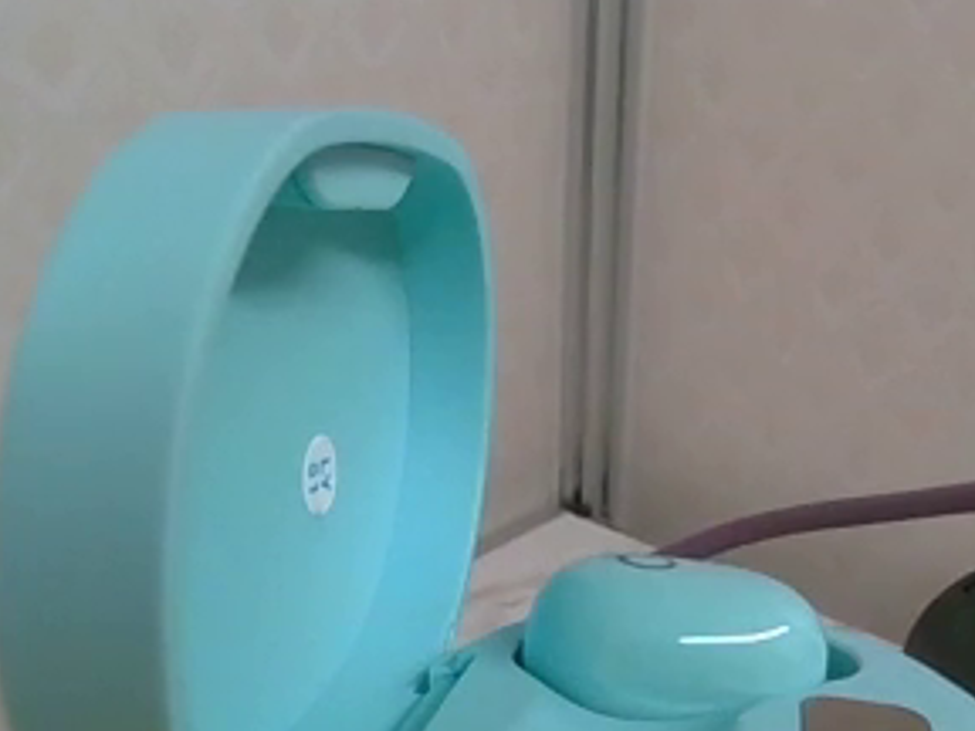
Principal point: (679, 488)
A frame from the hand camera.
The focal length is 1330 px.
Suppose the camera sits at the origin with axes x right, y down, z forward. Where, in centimetres, is the seated teal earbud? (-0.3, 1.0, 8.7)
What are the camera-frame x, y, z coordinates of the white sticker, in centimetres? The axes are x right, y down, z forward. (-2.4, -0.1, 9.0)
